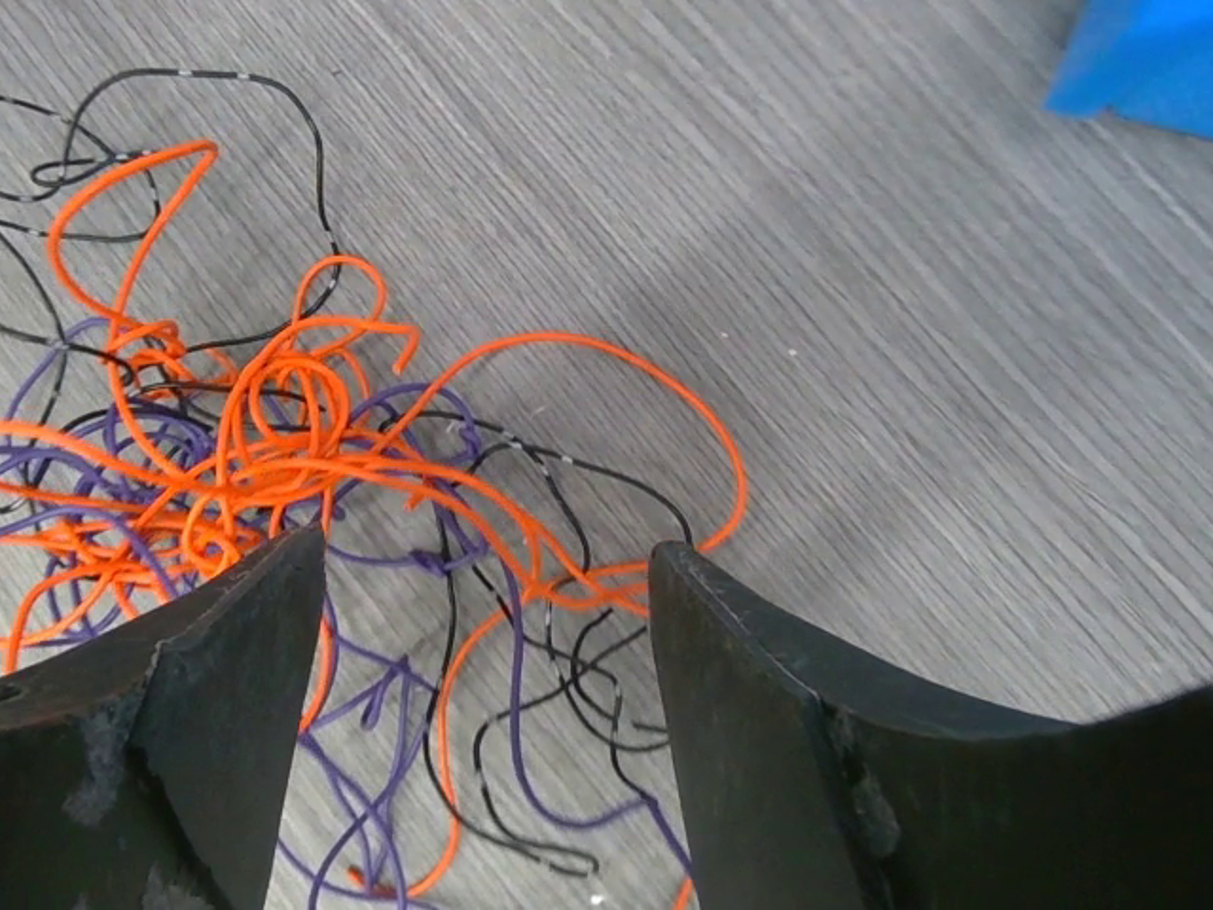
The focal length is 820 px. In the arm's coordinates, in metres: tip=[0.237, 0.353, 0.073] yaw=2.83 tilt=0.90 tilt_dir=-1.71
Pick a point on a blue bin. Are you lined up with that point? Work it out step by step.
Blue bin: pixel (1183, 65)
Going straight down, the gripper lands at: (535, 524)
Offset right in the image ≈ 0.122 m
Offset up in the image ≈ 0.088 m
Image right, in the arm's axes = (cos(yaw), sin(yaw)) = (cos(2.83), sin(2.83)) = (-0.952, 0.307)
Image up, in the arm's axes = (-sin(yaw), cos(yaw)) = (-0.307, -0.952)
Move = offset right × image right + offset up × image up = 0.122 × (-0.952, 0.307) + 0.088 × (-0.307, -0.952) = (-0.143, -0.046) m
Goal = tip + move = (0.237, 0.353) + (-0.143, -0.046) = (0.094, 0.307) m
Length of the move = √((-0.143)² + (-0.046)²) = 0.150 m
Lined up (within 0.02 m)? 0.150 ≥ 0.02, so no
